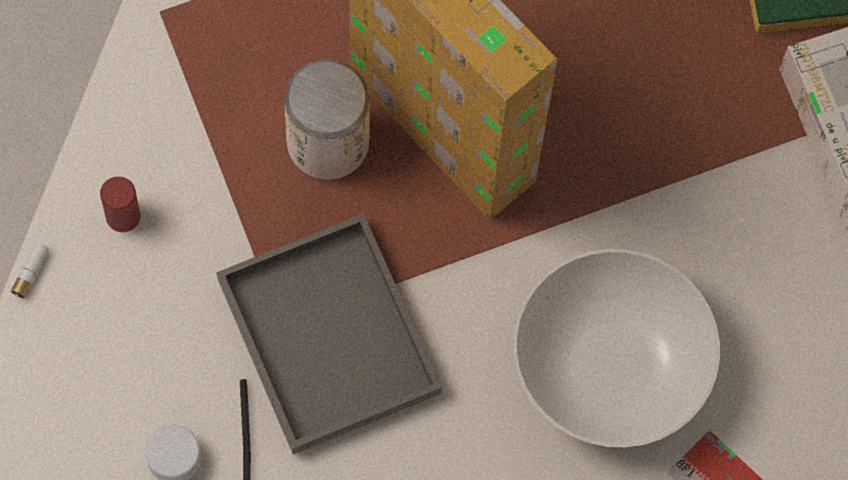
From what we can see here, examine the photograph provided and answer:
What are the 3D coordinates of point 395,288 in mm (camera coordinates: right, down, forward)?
(-25, 43, 2470)

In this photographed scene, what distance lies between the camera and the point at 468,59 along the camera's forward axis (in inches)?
88.76

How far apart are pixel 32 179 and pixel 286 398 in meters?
0.90

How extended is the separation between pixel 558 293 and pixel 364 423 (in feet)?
0.67

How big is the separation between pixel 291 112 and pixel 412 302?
0.21 meters

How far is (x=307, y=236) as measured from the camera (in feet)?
8.15

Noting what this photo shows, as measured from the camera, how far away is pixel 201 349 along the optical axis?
8.109 ft

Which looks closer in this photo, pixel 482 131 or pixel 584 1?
pixel 482 131

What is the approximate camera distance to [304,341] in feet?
8.10

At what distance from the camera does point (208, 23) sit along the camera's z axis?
2.57 meters

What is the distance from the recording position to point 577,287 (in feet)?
8.11

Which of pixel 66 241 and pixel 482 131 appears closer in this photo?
pixel 482 131

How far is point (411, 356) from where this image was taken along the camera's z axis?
2468 mm

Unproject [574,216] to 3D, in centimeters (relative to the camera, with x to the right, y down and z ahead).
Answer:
(13.5, -2.1, 251.8)

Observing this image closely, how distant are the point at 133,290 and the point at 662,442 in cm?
48.5

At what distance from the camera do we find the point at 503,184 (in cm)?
244.9

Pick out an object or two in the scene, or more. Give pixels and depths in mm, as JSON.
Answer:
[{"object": "box", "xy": [459, 87], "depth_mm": 2319}]
